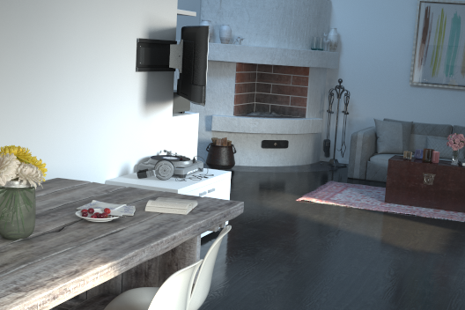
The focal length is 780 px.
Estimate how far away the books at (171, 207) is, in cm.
385.5
